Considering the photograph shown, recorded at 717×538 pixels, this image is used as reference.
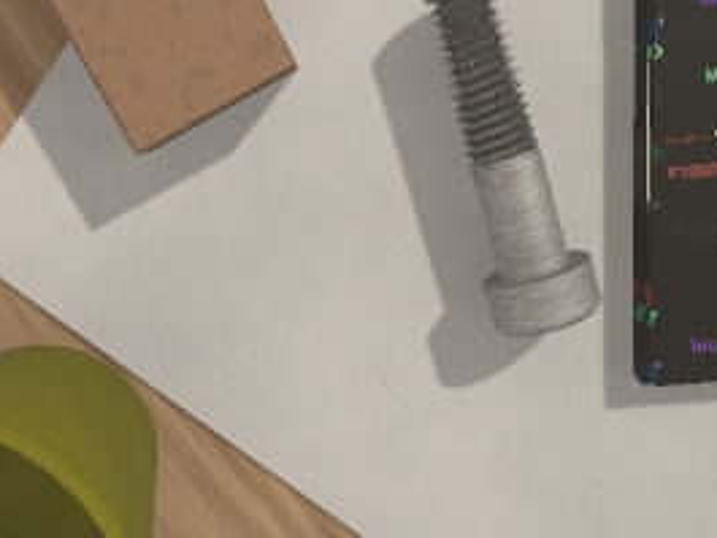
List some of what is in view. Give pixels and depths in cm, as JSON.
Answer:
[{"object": "bolt", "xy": [510, 174], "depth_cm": 21.0}]

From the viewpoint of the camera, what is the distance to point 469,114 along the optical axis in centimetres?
21.1

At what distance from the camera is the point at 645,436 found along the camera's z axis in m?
0.244

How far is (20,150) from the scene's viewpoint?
226 mm

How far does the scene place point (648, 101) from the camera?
21.9cm

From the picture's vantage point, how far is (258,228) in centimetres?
23.1

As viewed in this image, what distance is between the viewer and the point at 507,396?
0.789 ft
